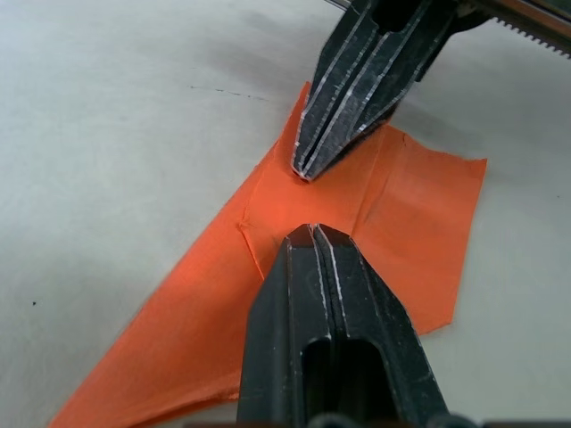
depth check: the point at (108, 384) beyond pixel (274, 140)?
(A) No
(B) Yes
(A)
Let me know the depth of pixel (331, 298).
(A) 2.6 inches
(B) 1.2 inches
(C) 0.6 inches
(A)
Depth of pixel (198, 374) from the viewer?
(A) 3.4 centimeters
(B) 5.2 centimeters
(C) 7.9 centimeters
(C)
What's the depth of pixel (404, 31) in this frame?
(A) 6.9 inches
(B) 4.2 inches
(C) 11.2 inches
(B)
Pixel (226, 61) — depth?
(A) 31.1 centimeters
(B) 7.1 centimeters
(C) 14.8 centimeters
(C)
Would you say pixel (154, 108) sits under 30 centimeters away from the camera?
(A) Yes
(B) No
(A)
